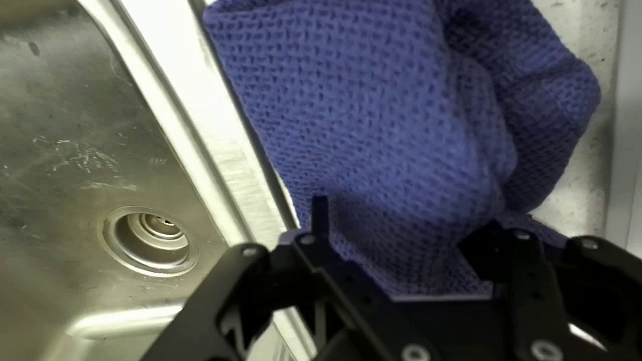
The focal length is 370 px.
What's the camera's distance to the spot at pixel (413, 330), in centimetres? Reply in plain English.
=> Along the camera's viewing axis, the spot at pixel (413, 330) is 7.5 cm out.
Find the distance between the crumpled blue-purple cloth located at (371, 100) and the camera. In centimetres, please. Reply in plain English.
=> From the viewpoint of this photo, the crumpled blue-purple cloth located at (371, 100) is 12.6 cm away.
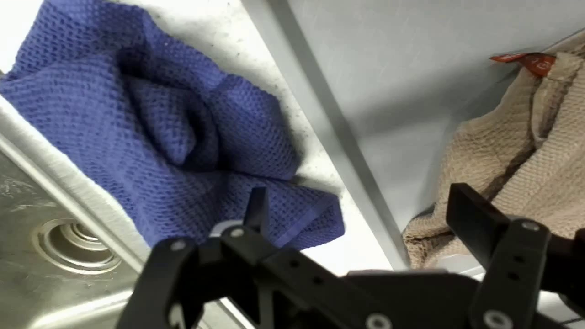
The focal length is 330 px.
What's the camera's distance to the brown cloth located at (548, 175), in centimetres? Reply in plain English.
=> Along the camera's viewing axis, the brown cloth located at (548, 175) is 20.4 cm out.
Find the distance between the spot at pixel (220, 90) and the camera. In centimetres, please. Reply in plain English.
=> From the viewpoint of this photo, the spot at pixel (220, 90) is 18.7 cm away.
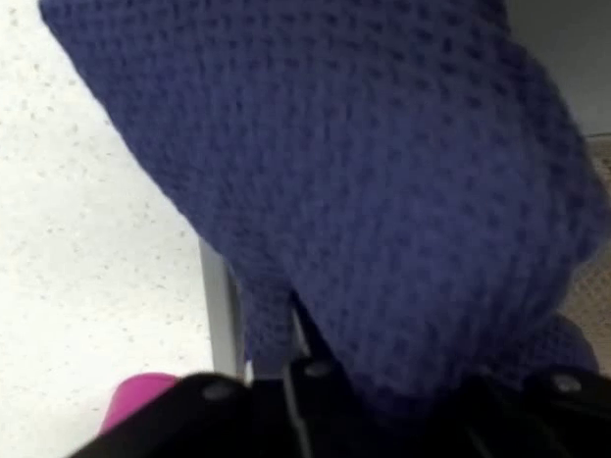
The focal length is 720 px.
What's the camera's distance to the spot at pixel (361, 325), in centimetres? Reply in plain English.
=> Along the camera's viewing axis, the spot at pixel (361, 325) is 12.6 cm out.
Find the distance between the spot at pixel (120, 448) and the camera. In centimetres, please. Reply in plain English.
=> From the viewpoint of this photo, the spot at pixel (120, 448) is 10.1 cm away.
